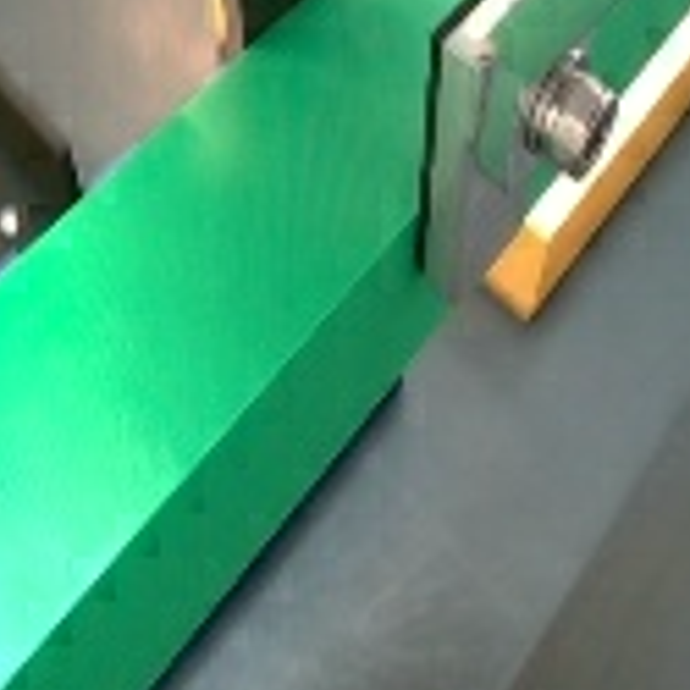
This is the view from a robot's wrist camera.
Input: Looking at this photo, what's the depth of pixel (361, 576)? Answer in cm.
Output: around 37.4 cm
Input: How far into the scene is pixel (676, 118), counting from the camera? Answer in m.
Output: around 0.475 m
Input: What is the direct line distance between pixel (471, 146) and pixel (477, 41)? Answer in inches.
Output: around 0.4 in
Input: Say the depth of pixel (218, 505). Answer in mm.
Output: around 115 mm
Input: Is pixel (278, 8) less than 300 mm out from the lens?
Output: yes
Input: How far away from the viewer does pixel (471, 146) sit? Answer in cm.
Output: around 11.2 cm
